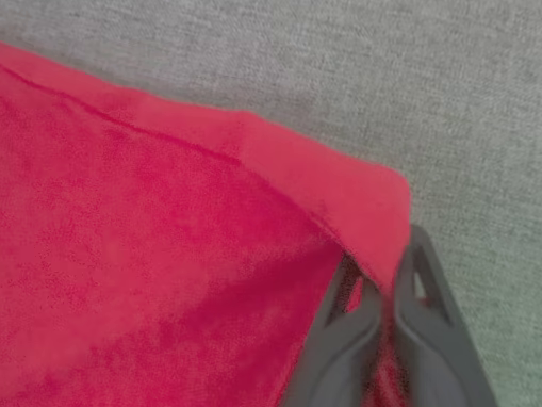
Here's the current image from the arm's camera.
Prompt: Looking at this photo, is the spot at pixel (160, 61) or the spot at pixel (323, 265) farther from where the picture was taken?
Response: spot at pixel (160, 61)

Prompt: Please report the distance between the lens and the spot at pixel (47, 405). Report lengths in metres.
Response: 0.141

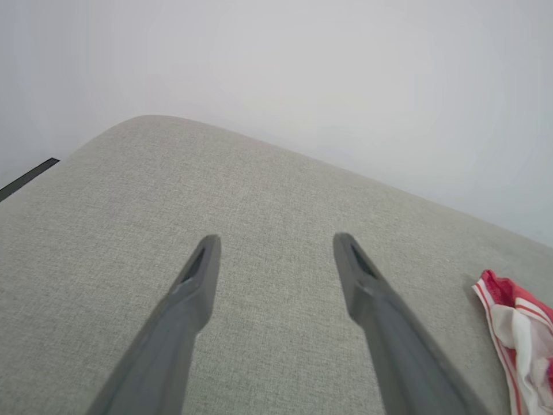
Prompt: Looking at this photo, is the spot at pixel (349, 139) or the spot at pixel (479, 291) farther from where the picture was taken?
Response: spot at pixel (349, 139)

Prompt: Please report the distance between the lens and the spot at pixel (519, 202). Report lengths in metres.
Response: 0.603

